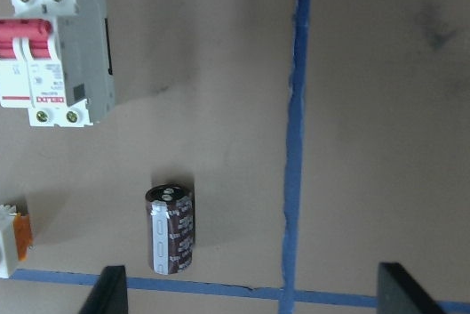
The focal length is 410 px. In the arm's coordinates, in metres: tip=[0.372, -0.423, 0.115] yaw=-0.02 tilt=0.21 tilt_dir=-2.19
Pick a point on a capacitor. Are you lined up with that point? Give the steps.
Capacitor: at (170, 202)
Spot straight below the gripper: (256, 165)
Error right in the picture ~ -0.053 m
Error up in the picture ~ -0.016 m
Picture right, in the arm's axes = (cos(yaw), sin(yaw)) = (cos(-0.02), sin(-0.02)) = (1.000, -0.020)
Picture up, in the arm's axes = (-sin(yaw), cos(yaw)) = (0.020, 1.000)
Move = error right * picture right + error up * picture up = -0.053 * (1.000, -0.020) + (-0.016) * (0.020, 1.000) = (-0.053, -0.015) m
Goal = tip + move = (0.372, -0.423) + (-0.053, -0.015) = (0.319, -0.438) m
Length of the move = sqrt((-0.053)**2 + (-0.015)**2) = 0.055 m
Lined up (within 0.02 m)? 0.055 >= 0.02, so no
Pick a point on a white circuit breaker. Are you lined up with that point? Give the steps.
White circuit breaker: at (49, 51)
Spot straight below the gripper: (256, 165)
Error right in the picture ~ -0.097 m
Error up in the picture ~ 0.082 m
Picture right, in the arm's axes = (cos(yaw), sin(yaw)) = (cos(-0.02), sin(-0.02)) = (1.000, -0.020)
Picture up, in the arm's axes = (-sin(yaw), cos(yaw)) = (0.020, 1.000)
Move = error right * picture right + error up * picture up = -0.097 * (1.000, -0.020) + 0.082 * (0.020, 1.000) = (-0.095, 0.084) m
Goal = tip + move = (0.372, -0.423) + (-0.095, 0.084) = (0.277, -0.339) m
Length of the move = sqrt((-0.095)**2 + 0.084**2) = 0.127 m
Lined up (within 0.02 m)? 0.127 >= 0.02, so no
